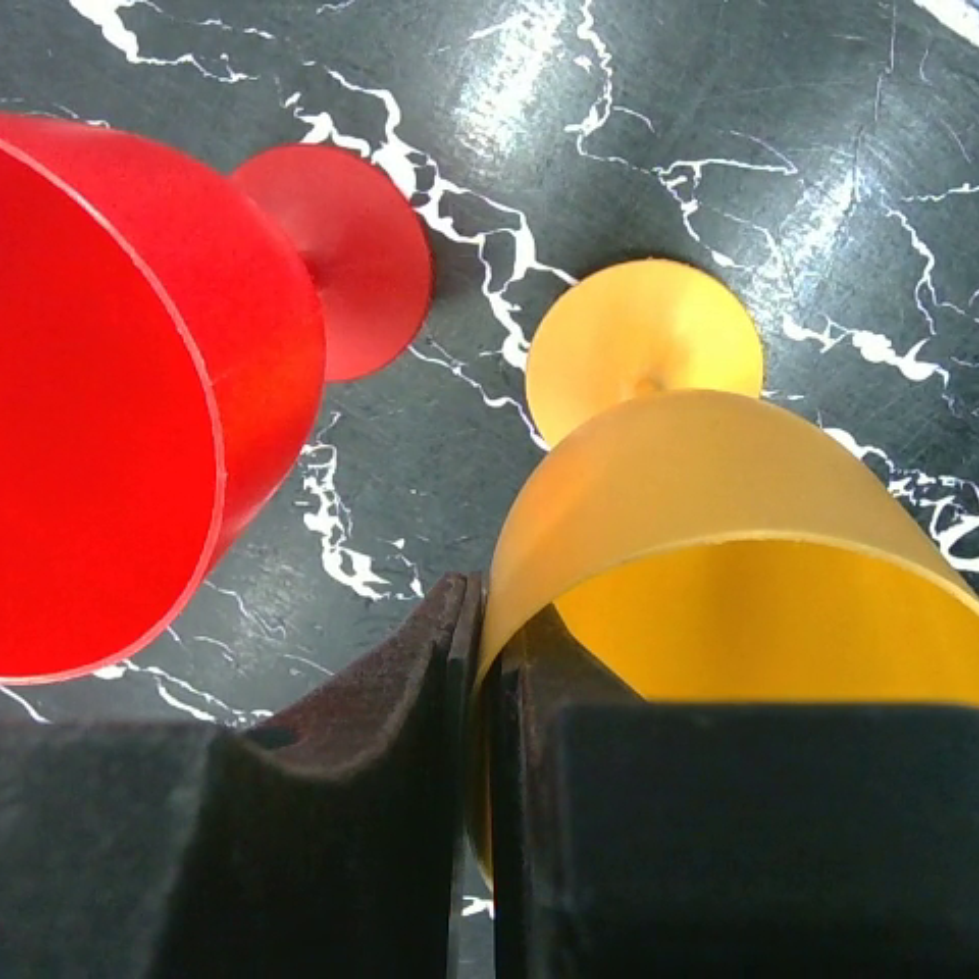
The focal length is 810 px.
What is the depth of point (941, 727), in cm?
3.3
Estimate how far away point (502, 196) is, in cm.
24.5
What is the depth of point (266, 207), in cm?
24.7
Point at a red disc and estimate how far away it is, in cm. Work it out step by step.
Pixel: (355, 233)
Edges: (300, 145), (399, 354)
Size in the image = √((399 - 300)² + (354 - 145)²) = 231 px
Real size ≈ 6.9 cm
Depth = focal length · real size / size in the image = 810 · 6.9 / 231 = 24.2 cm
